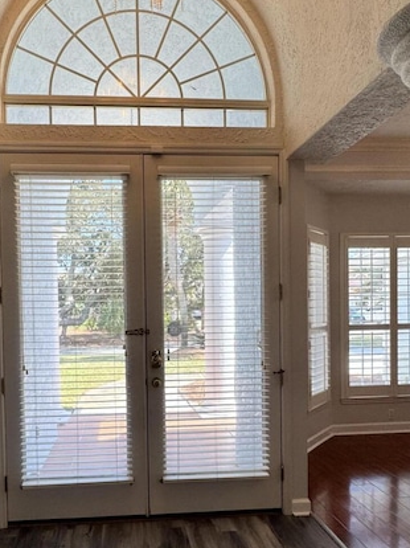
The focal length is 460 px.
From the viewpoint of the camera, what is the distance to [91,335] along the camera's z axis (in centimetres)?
276

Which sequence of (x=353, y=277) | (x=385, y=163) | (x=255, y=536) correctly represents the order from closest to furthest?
(x=255, y=536)
(x=385, y=163)
(x=353, y=277)

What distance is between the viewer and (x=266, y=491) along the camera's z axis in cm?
293

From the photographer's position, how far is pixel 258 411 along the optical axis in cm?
294

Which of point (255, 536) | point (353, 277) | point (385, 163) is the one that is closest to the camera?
point (255, 536)

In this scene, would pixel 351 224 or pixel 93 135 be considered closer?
pixel 93 135

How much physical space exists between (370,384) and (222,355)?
2.74m

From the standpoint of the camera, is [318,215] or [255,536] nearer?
[255,536]

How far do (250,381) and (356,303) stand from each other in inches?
98.5

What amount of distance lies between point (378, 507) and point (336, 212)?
294 cm

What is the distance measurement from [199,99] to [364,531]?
284 centimetres

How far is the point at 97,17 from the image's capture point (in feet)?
9.86

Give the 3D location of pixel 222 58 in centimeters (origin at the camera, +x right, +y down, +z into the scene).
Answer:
(9, -135, 315)

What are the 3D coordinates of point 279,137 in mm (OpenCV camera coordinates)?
(445, -834, 3087)

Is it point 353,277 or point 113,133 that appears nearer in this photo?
point 113,133

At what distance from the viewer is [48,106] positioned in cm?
288

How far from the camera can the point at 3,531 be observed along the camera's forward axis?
101 inches

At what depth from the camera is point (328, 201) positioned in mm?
5058

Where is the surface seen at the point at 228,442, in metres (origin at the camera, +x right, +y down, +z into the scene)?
(0.14, 1.08, 2.88)

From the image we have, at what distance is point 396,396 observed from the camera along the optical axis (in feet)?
16.5

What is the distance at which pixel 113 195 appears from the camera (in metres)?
2.85

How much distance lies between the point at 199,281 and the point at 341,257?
8.49ft

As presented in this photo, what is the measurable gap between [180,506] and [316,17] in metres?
2.86
